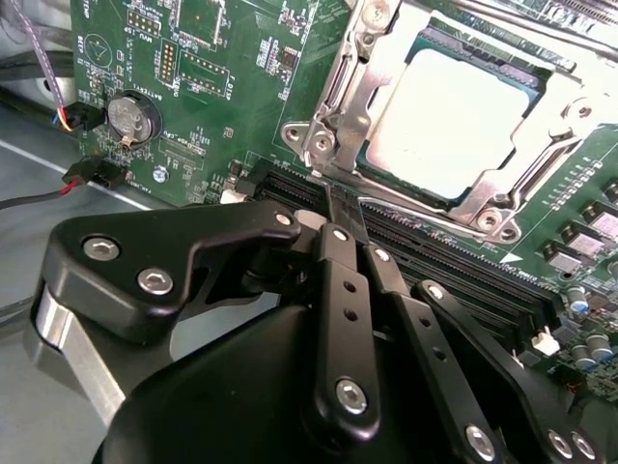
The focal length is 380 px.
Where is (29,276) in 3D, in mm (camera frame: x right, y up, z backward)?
(-107, -18, -145)

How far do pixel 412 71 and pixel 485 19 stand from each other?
2.4 centimetres

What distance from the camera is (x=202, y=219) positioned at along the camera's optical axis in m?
0.095

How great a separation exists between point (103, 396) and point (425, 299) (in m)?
0.087

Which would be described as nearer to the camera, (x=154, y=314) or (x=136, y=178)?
(x=154, y=314)

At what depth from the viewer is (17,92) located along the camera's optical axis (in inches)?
7.63

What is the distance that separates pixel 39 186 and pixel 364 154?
150 millimetres

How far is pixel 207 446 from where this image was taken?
0.054 meters

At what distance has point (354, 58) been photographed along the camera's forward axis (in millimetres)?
122

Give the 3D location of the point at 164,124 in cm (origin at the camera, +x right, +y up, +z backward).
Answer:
(-6.1, 4.5, -16.3)

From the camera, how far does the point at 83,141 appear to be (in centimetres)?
18.0

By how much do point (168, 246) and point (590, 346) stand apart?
18.5 cm

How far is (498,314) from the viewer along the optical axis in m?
0.172

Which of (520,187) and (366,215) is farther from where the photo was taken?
(366,215)

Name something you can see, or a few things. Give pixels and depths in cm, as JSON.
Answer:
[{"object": "cpu cover", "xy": [353, 92], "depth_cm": 12.9}]

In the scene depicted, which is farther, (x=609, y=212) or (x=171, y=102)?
(x=171, y=102)

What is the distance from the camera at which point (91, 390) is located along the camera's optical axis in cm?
6.6

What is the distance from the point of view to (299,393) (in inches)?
2.68
